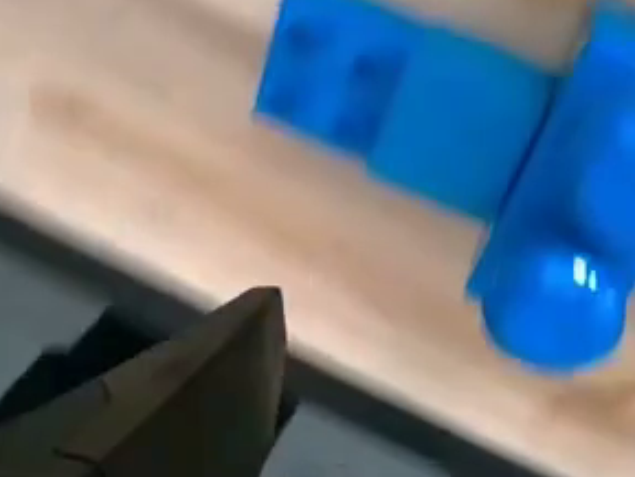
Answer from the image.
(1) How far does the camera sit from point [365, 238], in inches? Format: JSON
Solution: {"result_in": 8.0}
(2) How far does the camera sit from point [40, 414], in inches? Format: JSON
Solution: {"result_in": 2.9}
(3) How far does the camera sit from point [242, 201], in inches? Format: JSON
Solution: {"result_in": 8.3}
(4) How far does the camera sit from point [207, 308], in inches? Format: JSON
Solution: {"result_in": 9.4}
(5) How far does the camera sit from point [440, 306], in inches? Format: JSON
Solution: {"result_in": 8.1}
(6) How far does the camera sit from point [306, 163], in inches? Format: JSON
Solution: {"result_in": 7.7}
